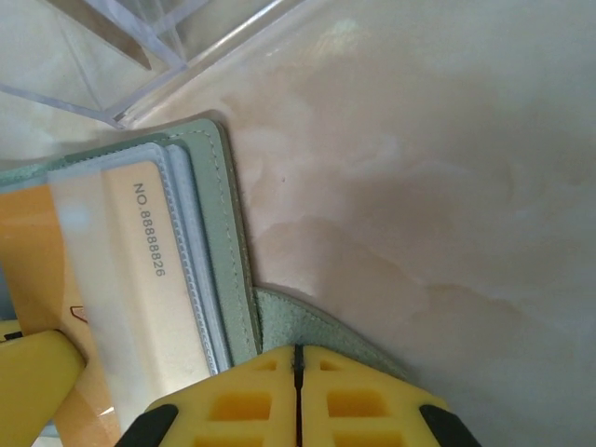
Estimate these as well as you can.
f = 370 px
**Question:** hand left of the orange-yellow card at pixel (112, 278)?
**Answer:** no

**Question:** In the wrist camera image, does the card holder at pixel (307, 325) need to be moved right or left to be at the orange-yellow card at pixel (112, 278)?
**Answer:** left

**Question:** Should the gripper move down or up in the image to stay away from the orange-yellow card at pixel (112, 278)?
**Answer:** down

